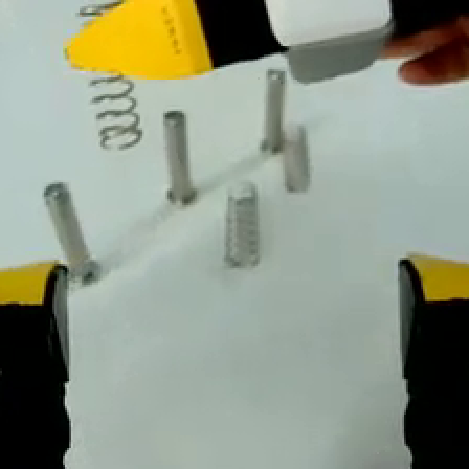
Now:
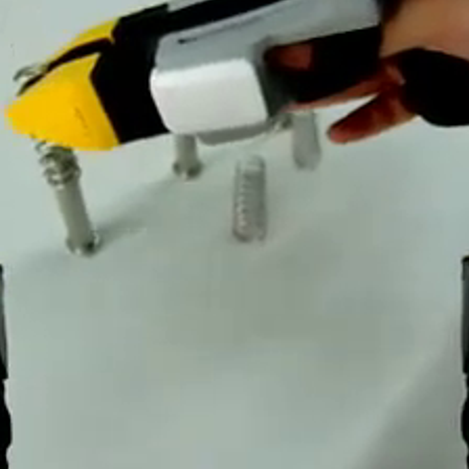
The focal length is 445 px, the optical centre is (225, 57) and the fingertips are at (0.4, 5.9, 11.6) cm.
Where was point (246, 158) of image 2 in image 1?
[238, 184]
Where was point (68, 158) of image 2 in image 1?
[66, 191]
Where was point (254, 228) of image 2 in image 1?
[246, 253]
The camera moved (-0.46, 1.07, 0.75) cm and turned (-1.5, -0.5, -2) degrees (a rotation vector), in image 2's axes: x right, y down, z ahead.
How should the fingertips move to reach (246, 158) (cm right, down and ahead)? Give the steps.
Match in image 1: (238, 184)
Lens distortion: too large to triangulate
Estimated depth: about 24.6 cm
Right of the camera = (x - centre x) * depth / focal length = (246 - 225) * 24.6 / 445 = 1.2 cm
Down from the camera = (y - centre y) * depth / focal length = (158 - 57) * 24.6 / 445 = 5.6 cm
Offset = (right, down, depth) - fingertips = (1.2, 5.6, 24.6) - (0.4, 5.9, 11.6) = (0.8, -0.3, 13.0) cm
Between the fingers? no
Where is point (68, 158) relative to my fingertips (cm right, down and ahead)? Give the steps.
Match in image 1: (66, 191)
Lens distortion: too large to triangulate
Estimated depth: about 16.9 cm
Right of the camera: about -6.4 cm
Down from the camera: about 4.1 cm
Offset = (right, down, depth) - fingertips = (-6.4, 4.1, 16.9) - (0.4, 5.9, 11.6) = (-6.8, -1.8, 5.3) cm
Between the fingers? no
